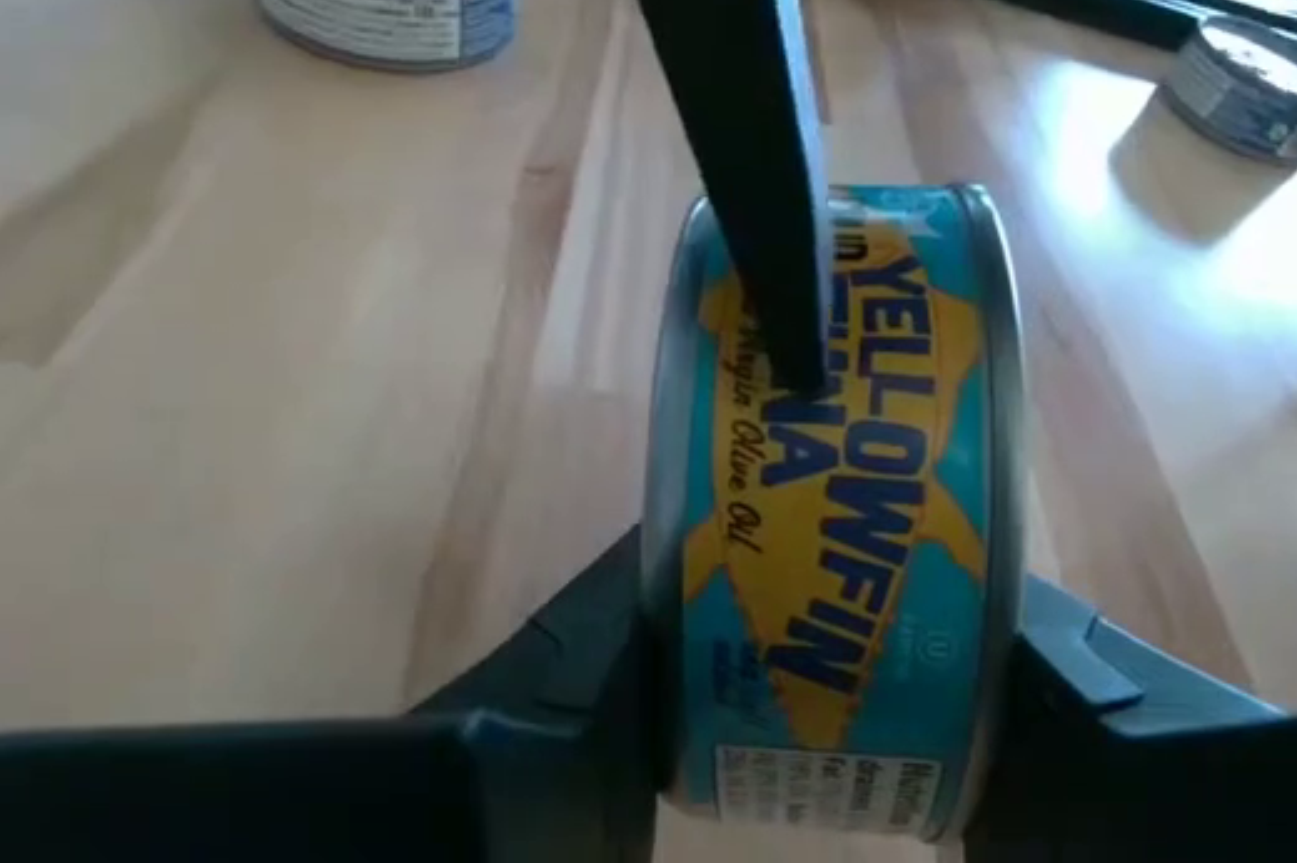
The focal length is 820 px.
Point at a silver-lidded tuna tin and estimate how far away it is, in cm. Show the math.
Location: (385, 16)
Edges: (268, 18), (515, 18)
Span in pixels = 515 - 268 = 247 px
True span: about 7.5 cm
Depth = focal length * true span / span in pixels = 820 * 7.5 / 247 = 24.9 cm
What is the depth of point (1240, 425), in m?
0.253
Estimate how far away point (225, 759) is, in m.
0.035
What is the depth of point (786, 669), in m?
0.074
